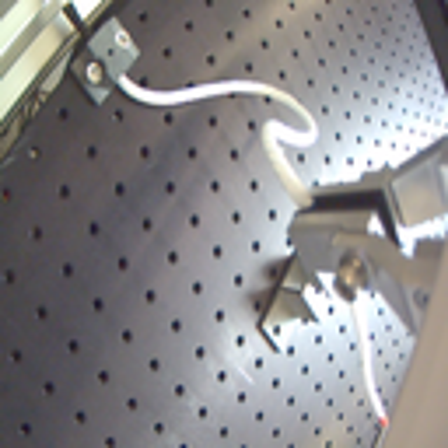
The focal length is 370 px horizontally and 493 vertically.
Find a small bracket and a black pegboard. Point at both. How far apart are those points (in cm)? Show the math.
Small bracket: pixel (110, 54), depth ~ 20.0 cm
Black pegboard: pixel (145, 250), depth ~ 22.1 cm
Gap in the image plane ~ 8.9 cm
Depth gap = 22.1 - 20.0 = 2.1 cm
Distance = sqrt(gap in the image plane**2 + depth gap**2) = sqrt(8.9**2 + 2.1**2) = 9.1 cm
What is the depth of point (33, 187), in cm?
18.3
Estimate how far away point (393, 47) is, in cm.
38.5
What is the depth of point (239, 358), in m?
0.26
